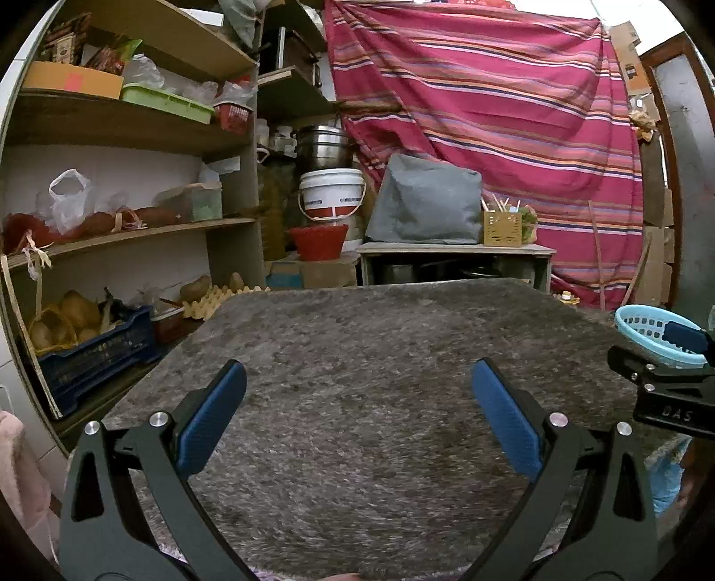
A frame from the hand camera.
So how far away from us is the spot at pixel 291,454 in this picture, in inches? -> 7.6in
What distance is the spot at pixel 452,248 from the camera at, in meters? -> 0.944m
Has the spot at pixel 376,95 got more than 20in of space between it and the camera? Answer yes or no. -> Yes
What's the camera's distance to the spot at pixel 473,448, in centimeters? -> 17.9cm
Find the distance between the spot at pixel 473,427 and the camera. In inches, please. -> 8.0in
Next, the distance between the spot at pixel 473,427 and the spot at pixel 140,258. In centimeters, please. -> 94.5cm
